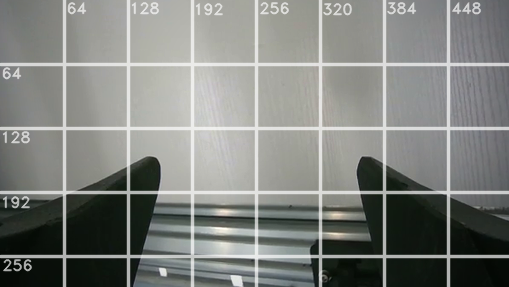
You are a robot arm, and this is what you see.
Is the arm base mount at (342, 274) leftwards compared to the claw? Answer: Nope.
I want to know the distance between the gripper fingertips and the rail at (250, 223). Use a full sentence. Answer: The Euclidean distance from the gripper fingertips to the rail at (250, 223) is 25.6 centimetres.
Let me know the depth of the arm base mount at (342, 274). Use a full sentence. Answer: From where the picture was taken, the arm base mount at (342, 274) is about 35.1 centimetres away.
